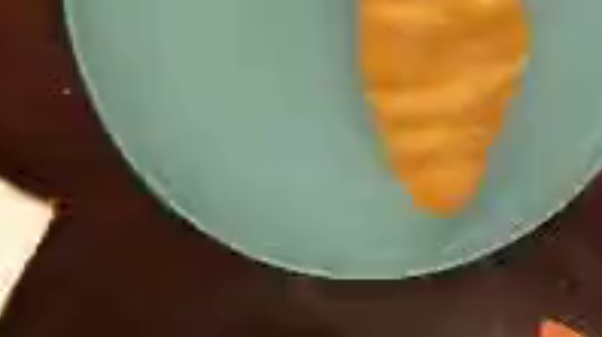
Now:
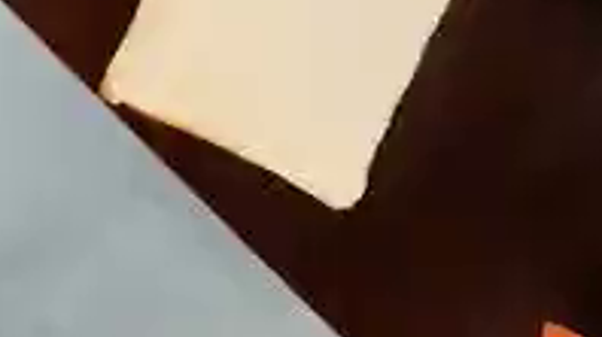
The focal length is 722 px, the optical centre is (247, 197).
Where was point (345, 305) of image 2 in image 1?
out of view
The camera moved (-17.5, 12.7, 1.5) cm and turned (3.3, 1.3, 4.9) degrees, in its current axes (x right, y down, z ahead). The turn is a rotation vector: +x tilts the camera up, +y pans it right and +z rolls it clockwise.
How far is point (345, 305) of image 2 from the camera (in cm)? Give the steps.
Match in image 1: out of view, so can't triangulate
Depth by eye ≈ 31.8 cm
